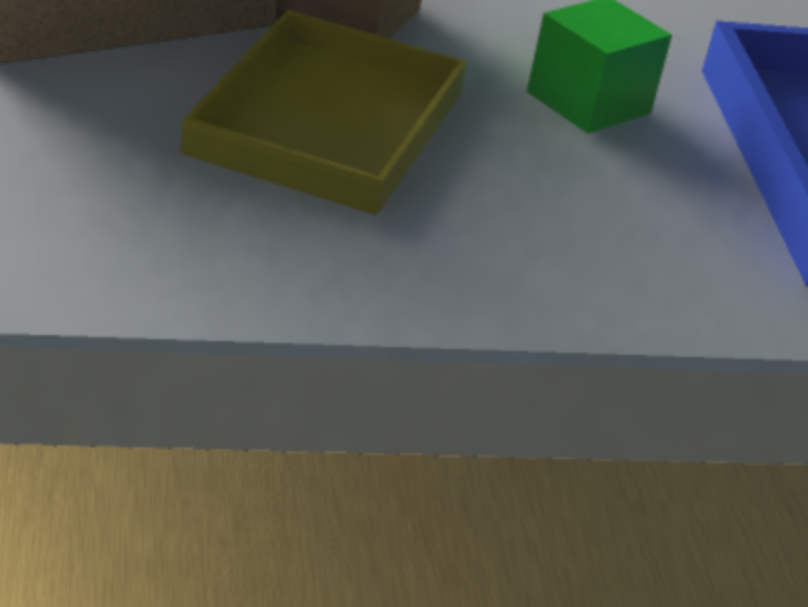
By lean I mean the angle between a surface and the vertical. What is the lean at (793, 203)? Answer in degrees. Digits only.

0

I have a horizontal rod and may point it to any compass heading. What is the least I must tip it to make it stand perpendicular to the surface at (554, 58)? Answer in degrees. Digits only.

0

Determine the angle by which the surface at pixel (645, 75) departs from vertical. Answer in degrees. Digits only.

0

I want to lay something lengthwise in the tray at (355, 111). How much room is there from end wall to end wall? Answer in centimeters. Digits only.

6.2

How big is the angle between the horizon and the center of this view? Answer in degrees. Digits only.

36

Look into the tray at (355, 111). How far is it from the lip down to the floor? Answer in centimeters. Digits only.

0.8

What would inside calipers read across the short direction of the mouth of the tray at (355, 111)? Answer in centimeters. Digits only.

4.7

